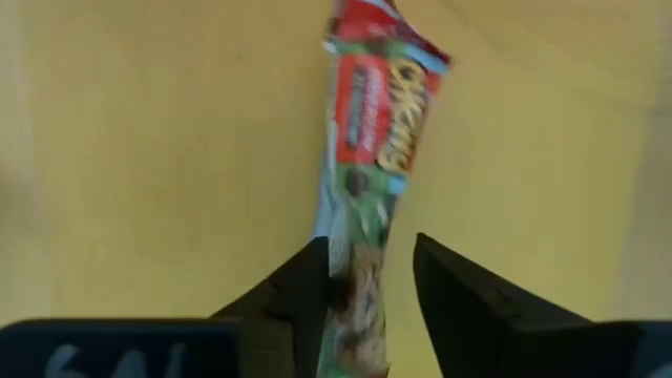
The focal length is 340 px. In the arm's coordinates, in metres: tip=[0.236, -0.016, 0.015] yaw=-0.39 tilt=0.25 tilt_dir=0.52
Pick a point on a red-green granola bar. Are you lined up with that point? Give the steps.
Red-green granola bar: pixel (366, 158)
Where the gripper would land: (370, 248)
Offset right in the image ≈ -0.006 m
Offset up in the image ≈ 0.030 m
Image right, in the arm's axes = (cos(yaw), sin(yaw)) = (cos(-0.39), sin(-0.39)) = (0.925, -0.380)
Image up, in the arm's axes = (-sin(yaw), cos(yaw)) = (0.380, 0.925)
Move = offset right × image right + offset up × image up = -0.006 × (0.925, -0.380) + 0.030 × (0.380, 0.925) = (0.006, 0.030) m
Goal = tip + move = (0.236, -0.016) + (0.006, 0.030) = (0.242, 0.014) m
Distance to move = √(0.006² + 0.030²) = 0.031 m
Lined up (within 0.02 m)? 0.031 ≥ 0.02, so no
